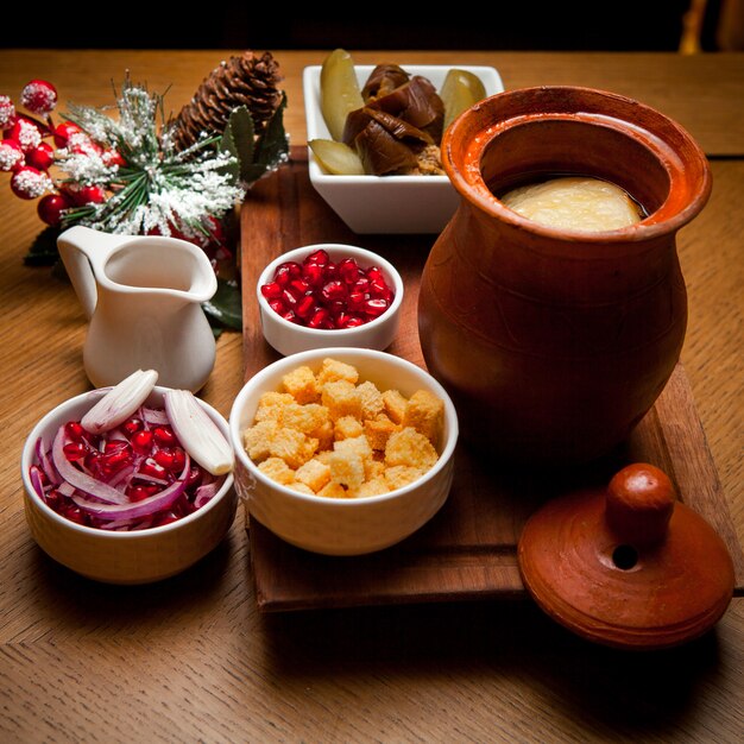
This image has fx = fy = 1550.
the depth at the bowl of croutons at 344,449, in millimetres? Roughly 722 mm from the viewpoint.
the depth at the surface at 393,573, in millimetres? Roughly 735 mm from the viewpoint.
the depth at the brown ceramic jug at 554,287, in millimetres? Roughly 710 mm from the viewpoint.
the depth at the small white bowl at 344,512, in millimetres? Roughly 706 mm from the viewpoint.
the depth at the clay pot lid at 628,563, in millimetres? Roughly 723 mm from the viewpoint.
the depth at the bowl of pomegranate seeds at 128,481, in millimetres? Roughly 749 mm from the viewpoint.
